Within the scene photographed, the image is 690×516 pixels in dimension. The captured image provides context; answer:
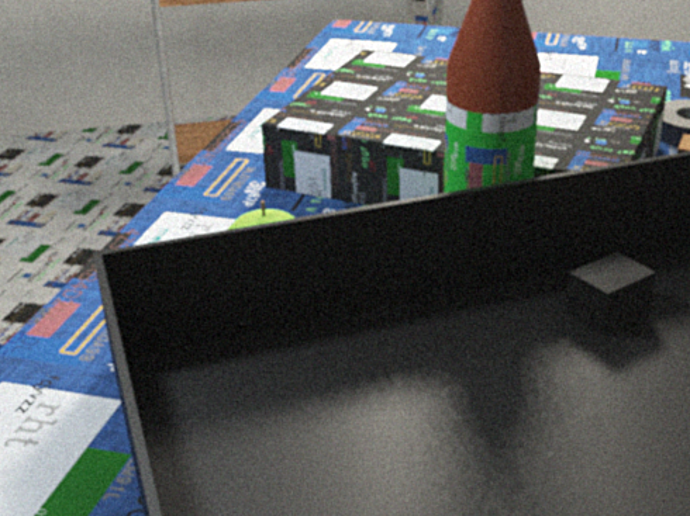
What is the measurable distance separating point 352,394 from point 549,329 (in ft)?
0.443

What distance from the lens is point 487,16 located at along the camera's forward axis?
1.984 feet

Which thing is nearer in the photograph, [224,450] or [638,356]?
[224,450]

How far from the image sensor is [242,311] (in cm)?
60.8

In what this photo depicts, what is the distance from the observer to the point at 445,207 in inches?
24.32

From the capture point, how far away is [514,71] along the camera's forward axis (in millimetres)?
610

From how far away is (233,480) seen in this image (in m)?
0.504

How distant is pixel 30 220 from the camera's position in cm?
254.8

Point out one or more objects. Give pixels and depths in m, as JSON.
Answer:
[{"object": "bottle", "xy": [493, 71], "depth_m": 0.609}]

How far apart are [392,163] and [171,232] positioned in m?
0.171

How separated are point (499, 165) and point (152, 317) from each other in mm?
236

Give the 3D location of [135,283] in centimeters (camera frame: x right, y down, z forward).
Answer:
(-11.9, 1.4, 57.7)

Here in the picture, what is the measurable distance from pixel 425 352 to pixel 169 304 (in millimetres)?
153

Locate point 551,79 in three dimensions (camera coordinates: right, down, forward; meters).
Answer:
(0.176, -0.152, 0.848)

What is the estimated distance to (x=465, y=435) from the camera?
1.730 feet

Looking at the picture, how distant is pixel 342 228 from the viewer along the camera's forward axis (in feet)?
1.976
